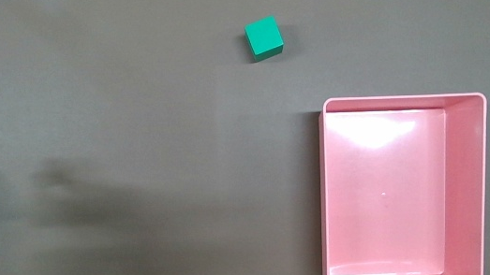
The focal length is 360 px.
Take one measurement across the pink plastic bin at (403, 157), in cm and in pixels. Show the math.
Real size: about 24.7 cm
Edge pixels: (321, 202), (483, 199)
Size in pixels = sqrt((483 - 321)^2 + (202 - 199)^2) = 162 px
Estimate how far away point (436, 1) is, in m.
0.608
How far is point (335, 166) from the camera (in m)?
0.634
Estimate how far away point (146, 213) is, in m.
0.648
